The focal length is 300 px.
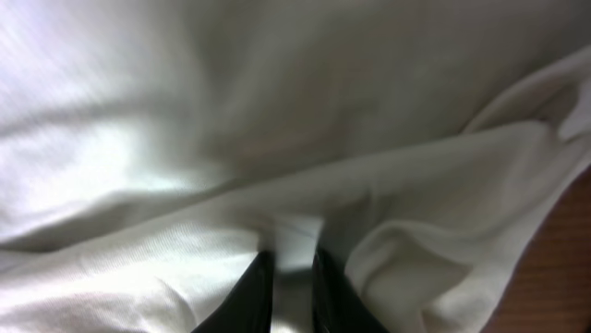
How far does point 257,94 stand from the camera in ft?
0.237

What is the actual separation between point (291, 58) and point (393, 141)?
33 mm

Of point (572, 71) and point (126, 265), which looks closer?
point (572, 71)

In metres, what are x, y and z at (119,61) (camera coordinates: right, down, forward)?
(-0.040, -0.024, 0.069)

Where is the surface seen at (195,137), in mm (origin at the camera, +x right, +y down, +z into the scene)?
(-25, -7, 77)

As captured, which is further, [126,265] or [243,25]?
[126,265]

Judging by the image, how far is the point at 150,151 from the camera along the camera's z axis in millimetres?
80

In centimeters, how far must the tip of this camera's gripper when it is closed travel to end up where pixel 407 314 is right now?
4.0

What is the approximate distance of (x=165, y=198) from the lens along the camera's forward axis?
0.085 metres

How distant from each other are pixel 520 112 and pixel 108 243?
0.119 m

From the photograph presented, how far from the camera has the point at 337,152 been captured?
7.9cm

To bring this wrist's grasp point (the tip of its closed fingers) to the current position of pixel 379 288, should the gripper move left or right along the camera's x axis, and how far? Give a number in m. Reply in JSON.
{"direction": "right", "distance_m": 0.027}

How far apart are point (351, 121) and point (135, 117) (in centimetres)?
5.5

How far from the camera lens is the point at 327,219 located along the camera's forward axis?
8.5cm

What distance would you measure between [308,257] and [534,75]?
0.075m

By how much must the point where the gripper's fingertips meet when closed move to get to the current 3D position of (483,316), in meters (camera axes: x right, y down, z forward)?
(0.064, 0.016, 0.005)

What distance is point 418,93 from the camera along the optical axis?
2.82 inches

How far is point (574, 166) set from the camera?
0.075 metres

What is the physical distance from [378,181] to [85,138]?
0.078 m

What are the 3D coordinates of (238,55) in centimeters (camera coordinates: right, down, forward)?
(-1.2, -2.5, 6.8)

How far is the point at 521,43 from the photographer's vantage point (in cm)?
6.7

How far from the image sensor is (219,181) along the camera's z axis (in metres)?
0.083

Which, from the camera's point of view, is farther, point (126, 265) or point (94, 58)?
point (126, 265)

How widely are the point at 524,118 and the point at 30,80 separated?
12.3 centimetres
